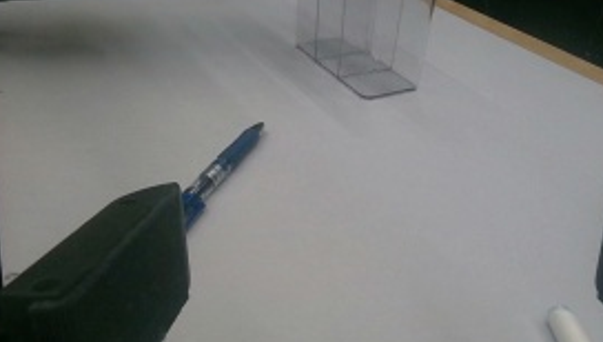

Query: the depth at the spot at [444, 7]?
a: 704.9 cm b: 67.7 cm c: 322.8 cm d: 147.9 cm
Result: b
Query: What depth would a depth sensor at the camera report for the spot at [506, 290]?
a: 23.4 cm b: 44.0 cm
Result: a
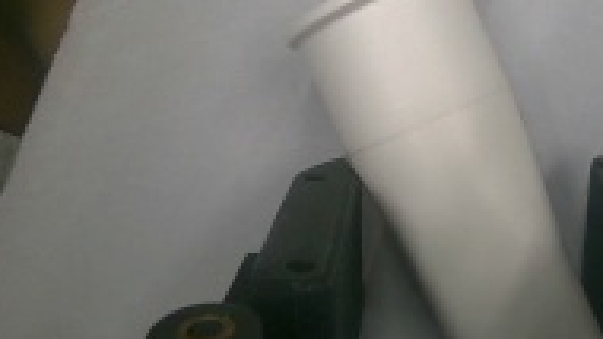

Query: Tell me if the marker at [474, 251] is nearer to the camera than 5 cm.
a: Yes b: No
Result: b
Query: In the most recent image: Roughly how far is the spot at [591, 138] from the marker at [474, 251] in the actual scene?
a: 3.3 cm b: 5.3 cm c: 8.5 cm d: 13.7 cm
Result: a
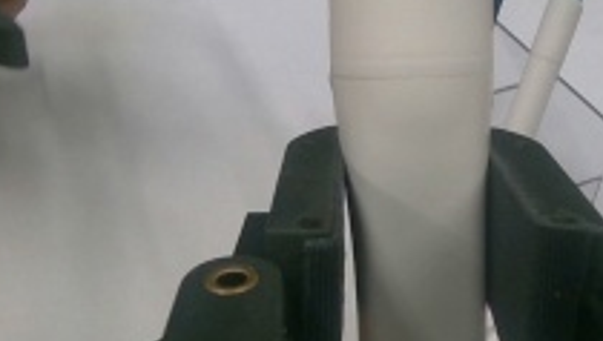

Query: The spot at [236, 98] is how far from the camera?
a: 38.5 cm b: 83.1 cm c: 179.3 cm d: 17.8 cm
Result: a
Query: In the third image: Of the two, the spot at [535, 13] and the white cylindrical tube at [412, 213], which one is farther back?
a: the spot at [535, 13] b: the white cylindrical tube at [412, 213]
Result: a
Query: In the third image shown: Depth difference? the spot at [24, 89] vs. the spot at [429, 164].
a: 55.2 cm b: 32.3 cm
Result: b
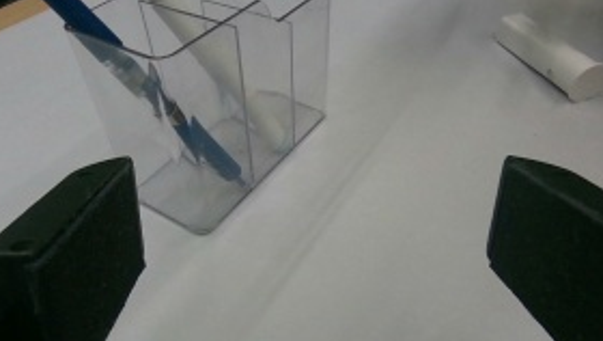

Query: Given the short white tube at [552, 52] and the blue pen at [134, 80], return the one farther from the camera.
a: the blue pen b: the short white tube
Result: b
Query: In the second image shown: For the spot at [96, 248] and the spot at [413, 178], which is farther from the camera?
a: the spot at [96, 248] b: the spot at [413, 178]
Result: a
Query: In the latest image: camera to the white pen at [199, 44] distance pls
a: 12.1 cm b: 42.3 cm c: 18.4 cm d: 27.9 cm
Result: c
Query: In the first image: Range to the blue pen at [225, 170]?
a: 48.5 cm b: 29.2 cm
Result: b
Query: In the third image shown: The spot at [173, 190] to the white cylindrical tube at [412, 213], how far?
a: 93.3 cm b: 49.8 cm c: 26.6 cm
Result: c
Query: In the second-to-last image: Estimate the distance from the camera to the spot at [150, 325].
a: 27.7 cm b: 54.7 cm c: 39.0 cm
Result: a
